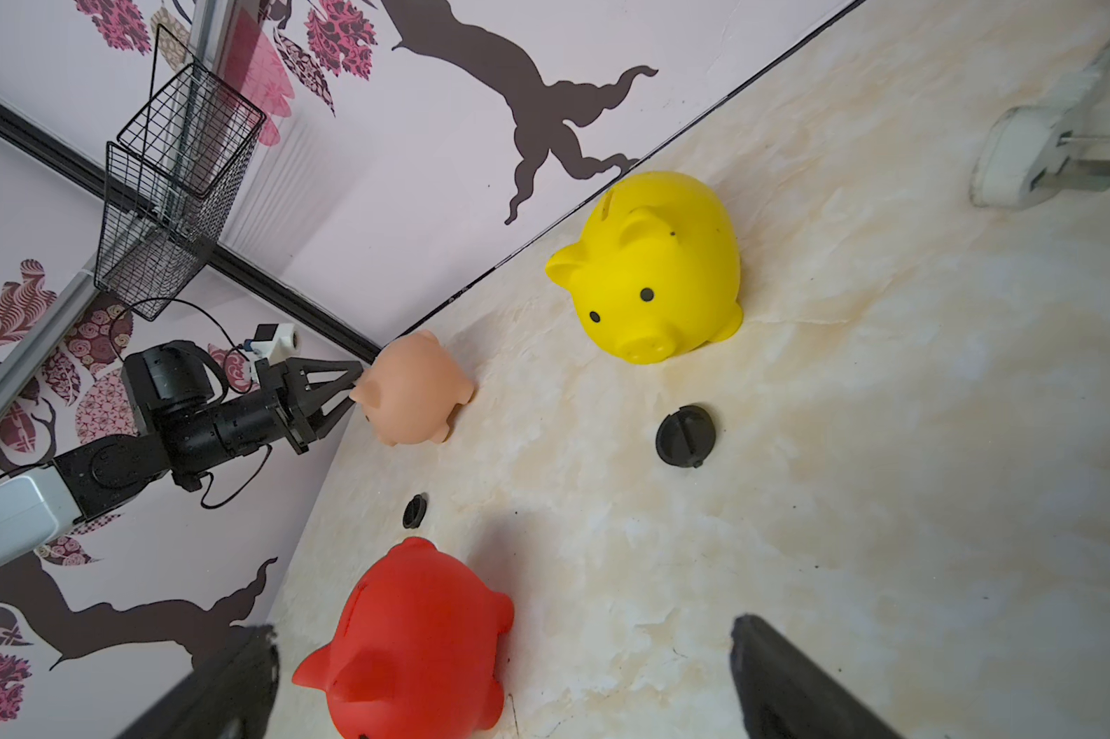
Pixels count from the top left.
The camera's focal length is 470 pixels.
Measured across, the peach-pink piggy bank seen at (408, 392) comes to 11.0 centimetres.
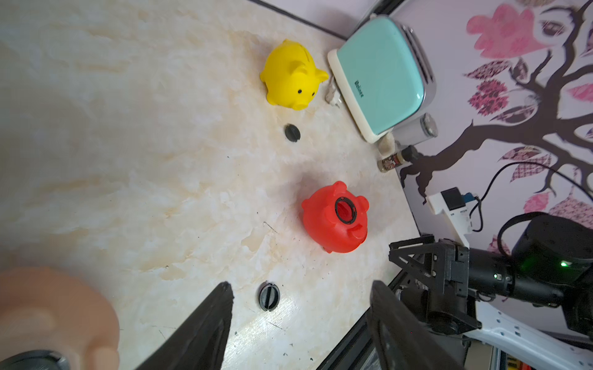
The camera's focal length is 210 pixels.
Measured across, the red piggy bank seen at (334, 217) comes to 11.1 centimetres.
